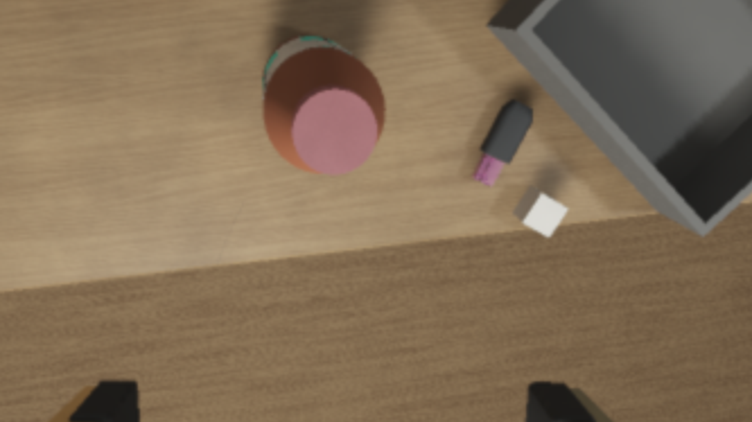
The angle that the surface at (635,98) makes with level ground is 0 degrees.
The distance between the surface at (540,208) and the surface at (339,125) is 18.7 cm.
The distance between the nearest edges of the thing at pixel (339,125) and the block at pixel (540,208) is 11.4 cm.
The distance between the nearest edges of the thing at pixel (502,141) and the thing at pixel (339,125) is 7.6 cm.
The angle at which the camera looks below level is 71 degrees.
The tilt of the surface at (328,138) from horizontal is 0 degrees.
